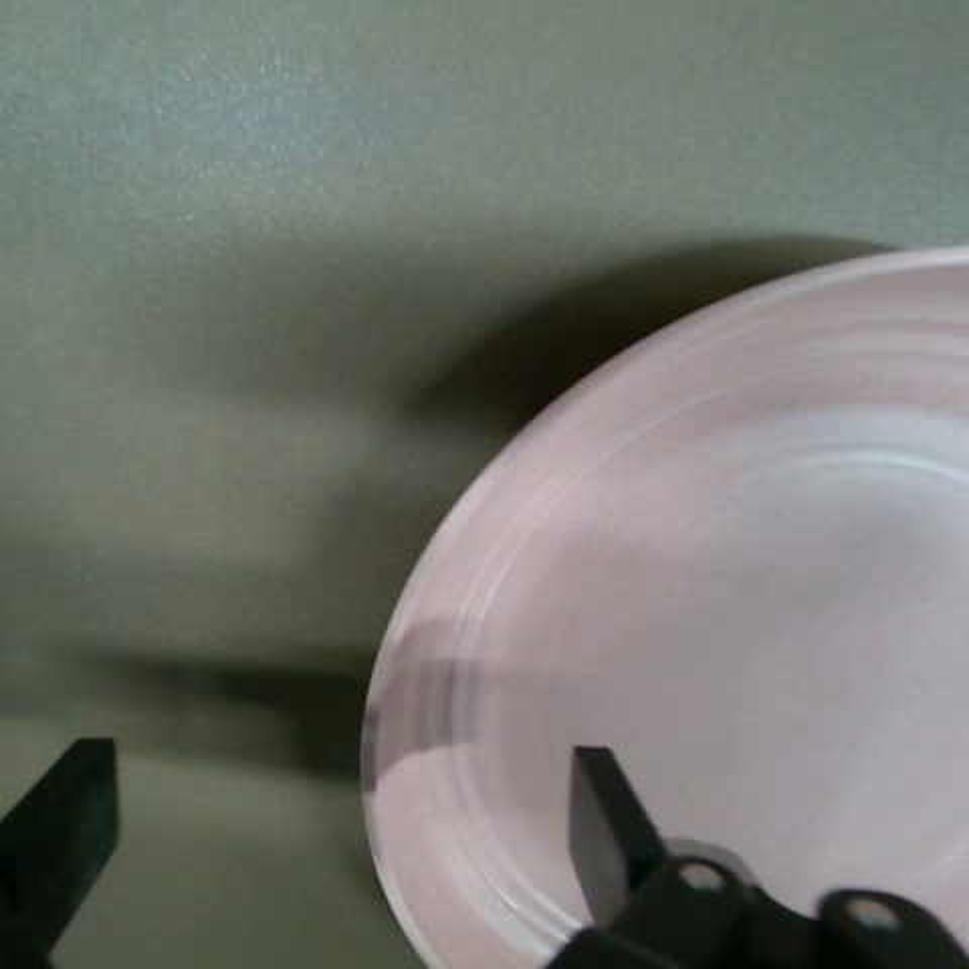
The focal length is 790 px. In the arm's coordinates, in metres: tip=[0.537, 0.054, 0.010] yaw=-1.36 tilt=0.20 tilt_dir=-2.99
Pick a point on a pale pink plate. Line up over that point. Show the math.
Pale pink plate: pixel (743, 566)
Where the gripper would land: (350, 741)
Offset right in the picture ≈ 0.083 m
Offset up in the picture ≈ 0.044 m
Picture right, in the arm's axes = (cos(yaw), sin(yaw)) = (cos(-1.36), sin(-1.36)) = (0.209, -0.978)
Picture up, in the arm's axes = (-sin(yaw), cos(yaw)) = (0.978, 0.209)
Move = offset right × picture right + offset up × picture up = 0.083 × (0.209, -0.978) + 0.044 × (0.978, 0.209) = (0.060, -0.072) m
Target = tip + move = (0.537, 0.054) + (0.060, -0.072) = (0.597, -0.018) m
Distance to move = √(0.060² + (-0.072)²) = 0.094 m
Lined up before moving (within 0.02 m)? 0.094 ≥ 0.02, so no
